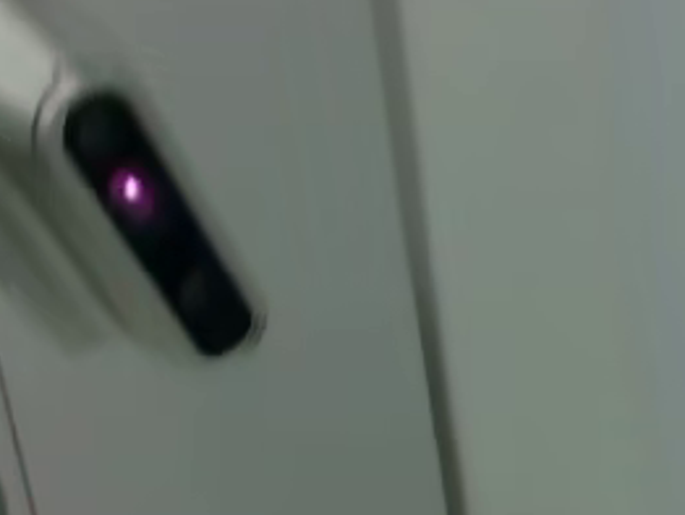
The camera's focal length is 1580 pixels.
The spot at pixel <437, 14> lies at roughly 116 centimeters from the camera.
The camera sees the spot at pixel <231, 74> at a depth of 133 centimeters.
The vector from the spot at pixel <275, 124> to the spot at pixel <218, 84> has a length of 6 centimeters.
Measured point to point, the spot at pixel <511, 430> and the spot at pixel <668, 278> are 37 centimeters apart.
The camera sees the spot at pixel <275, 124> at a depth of 134 centimeters.
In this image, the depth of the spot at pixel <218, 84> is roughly 133 centimeters.
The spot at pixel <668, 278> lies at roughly 85 centimeters from the camera.
